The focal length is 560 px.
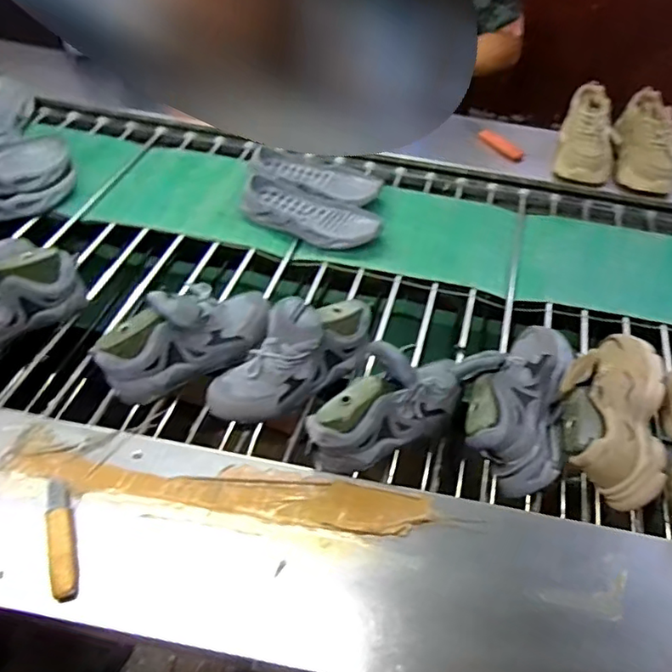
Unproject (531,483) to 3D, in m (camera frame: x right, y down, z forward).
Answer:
(0.264, 0.199, 0.705)

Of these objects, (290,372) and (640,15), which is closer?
(290,372)

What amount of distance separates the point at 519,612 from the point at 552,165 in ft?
3.324

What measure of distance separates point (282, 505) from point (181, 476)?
5.31 inches

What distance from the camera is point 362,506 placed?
26.89 inches

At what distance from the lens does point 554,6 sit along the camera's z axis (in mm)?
2242

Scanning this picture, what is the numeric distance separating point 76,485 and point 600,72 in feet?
8.186

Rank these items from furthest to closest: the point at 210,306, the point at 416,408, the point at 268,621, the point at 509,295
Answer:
1. the point at 509,295
2. the point at 210,306
3. the point at 416,408
4. the point at 268,621

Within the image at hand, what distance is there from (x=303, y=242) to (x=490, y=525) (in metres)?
0.649

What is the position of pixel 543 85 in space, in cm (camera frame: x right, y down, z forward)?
(89.0, -104.0, 241.3)

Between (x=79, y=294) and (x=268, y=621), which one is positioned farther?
(x=79, y=294)

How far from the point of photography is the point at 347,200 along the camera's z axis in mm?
1154

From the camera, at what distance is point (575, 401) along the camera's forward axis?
0.730 m

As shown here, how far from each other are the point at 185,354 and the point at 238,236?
1.249 ft

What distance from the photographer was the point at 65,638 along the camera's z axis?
997mm

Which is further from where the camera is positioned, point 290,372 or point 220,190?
point 220,190

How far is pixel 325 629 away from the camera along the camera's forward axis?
58.9 centimetres

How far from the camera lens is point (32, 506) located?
69.5 centimetres

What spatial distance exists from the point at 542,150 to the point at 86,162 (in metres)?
0.952

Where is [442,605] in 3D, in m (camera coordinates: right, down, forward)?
(0.122, 0.307, 0.595)

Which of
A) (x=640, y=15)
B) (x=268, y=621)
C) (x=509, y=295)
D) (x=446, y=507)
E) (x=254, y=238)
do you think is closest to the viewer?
(x=268, y=621)

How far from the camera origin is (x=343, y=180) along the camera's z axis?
1.236 meters

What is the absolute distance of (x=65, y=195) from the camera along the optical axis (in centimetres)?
116.3
